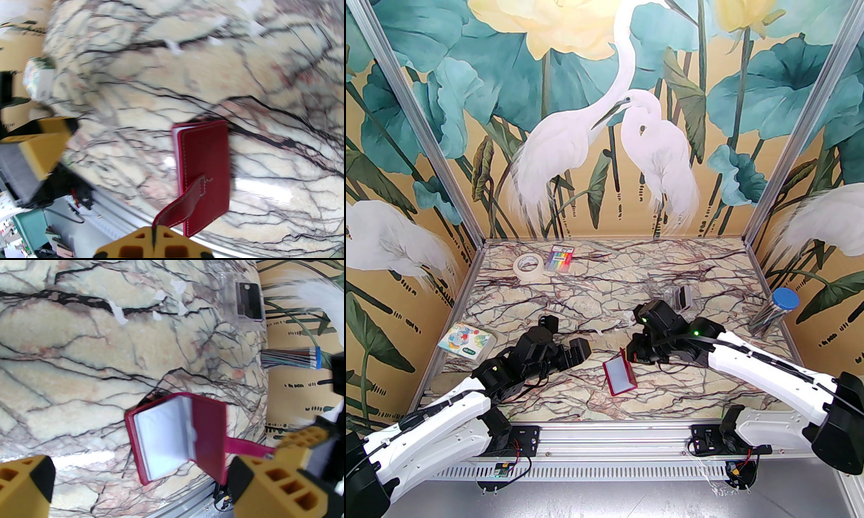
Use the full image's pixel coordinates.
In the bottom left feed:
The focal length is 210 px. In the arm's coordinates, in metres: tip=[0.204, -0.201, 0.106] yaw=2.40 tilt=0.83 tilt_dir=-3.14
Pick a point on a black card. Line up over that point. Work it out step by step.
Black card: pixel (250, 300)
Going straight down, the gripper lands at: (61, 424)
Gap right in the image ≈ 0.342 m
Gap up in the image ≈ 0.199 m
Image right, in the arm's axes = (cos(yaw), sin(yaw)) = (cos(2.40), sin(2.40)) = (-0.737, 0.675)
Image up, in the arm's axes = (-sin(yaw), cos(yaw)) = (-0.675, -0.737)
Move = gap right · image right + gap up · image up = 0.342 · (-0.737, 0.675) + 0.199 · (-0.675, -0.737) = (-0.386, 0.084) m
Target = tip + move = (0.204, -0.201) + (-0.386, 0.084) = (-0.182, -0.117) m
Length of the move = √((-0.386)² + 0.084²) = 0.395 m
Lined up already (within 0.02 m)? 0.395 ≥ 0.02, so no
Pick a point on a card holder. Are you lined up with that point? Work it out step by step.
Card holder: pixel (179, 438)
Going straight down, the gripper lands at: (61, 424)
Gap right in the image ≈ 0.146 m
Gap up in the image ≈ -0.035 m
Image right, in the arm's axes = (cos(yaw), sin(yaw)) = (cos(2.40), sin(2.40)) = (-0.737, 0.675)
Image up, in the arm's axes = (-sin(yaw), cos(yaw)) = (-0.675, -0.737)
Move = gap right · image right + gap up · image up = 0.146 · (-0.737, 0.675) + (-0.035) · (-0.675, -0.737) = (-0.084, 0.124) m
Target = tip + move = (0.204, -0.201) + (-0.084, 0.124) = (0.120, -0.077) m
Length of the move = √((-0.084)² + 0.124²) = 0.150 m
Lined up (within 0.02 m)? 0.150 ≥ 0.02, so no
